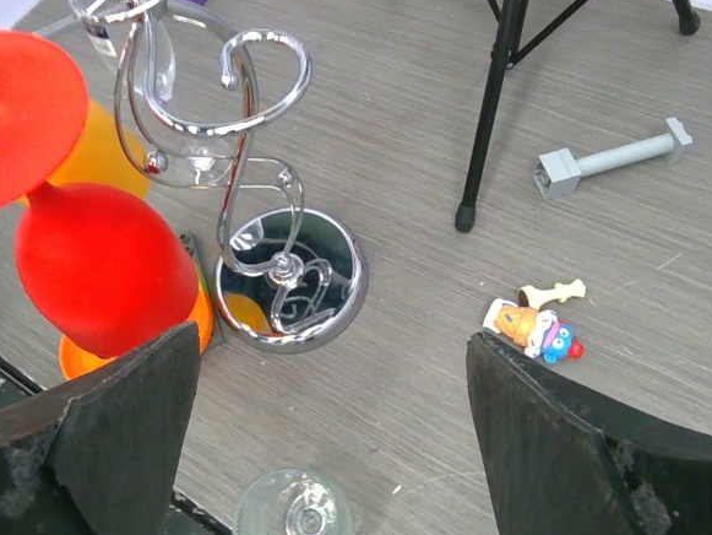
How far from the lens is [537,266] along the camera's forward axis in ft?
1.610

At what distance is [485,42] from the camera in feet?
2.013

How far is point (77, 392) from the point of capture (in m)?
0.094

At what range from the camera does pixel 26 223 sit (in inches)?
9.03

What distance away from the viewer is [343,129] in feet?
1.911

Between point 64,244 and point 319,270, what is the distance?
0.912ft

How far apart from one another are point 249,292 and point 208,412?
113 mm

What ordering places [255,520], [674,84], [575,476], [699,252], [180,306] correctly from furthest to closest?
[674,84], [699,252], [255,520], [180,306], [575,476]

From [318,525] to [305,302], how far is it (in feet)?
0.630

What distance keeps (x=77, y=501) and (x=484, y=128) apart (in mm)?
437

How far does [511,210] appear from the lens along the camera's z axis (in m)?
0.518

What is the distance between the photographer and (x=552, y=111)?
0.562 m

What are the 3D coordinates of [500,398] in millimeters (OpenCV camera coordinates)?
(32, 29, 118)

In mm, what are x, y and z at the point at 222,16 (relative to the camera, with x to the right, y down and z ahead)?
(-173, -324, 683)

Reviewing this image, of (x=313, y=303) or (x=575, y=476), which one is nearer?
(x=575, y=476)

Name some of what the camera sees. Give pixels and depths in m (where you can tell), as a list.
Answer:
- red wine glass (98, 265)
- chrome wine glass rack (288, 277)
- grey bolt (613, 158): 0.503 m
- clear glass (294, 523)

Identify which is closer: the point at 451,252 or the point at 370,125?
the point at 451,252

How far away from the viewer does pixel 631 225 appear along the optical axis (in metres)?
0.498
